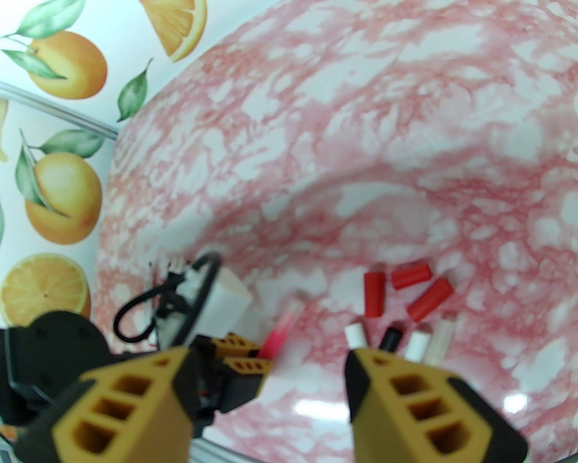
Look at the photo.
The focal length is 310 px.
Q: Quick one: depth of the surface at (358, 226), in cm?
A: Roughly 26.2 cm.
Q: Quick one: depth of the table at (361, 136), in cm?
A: Roughly 28.0 cm.
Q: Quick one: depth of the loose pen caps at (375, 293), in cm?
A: Roughly 22.5 cm.
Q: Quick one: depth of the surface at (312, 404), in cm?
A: Roughly 24.3 cm.
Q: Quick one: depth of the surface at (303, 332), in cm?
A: Roughly 27.2 cm.
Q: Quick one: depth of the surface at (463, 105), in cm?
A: Roughly 21.4 cm.
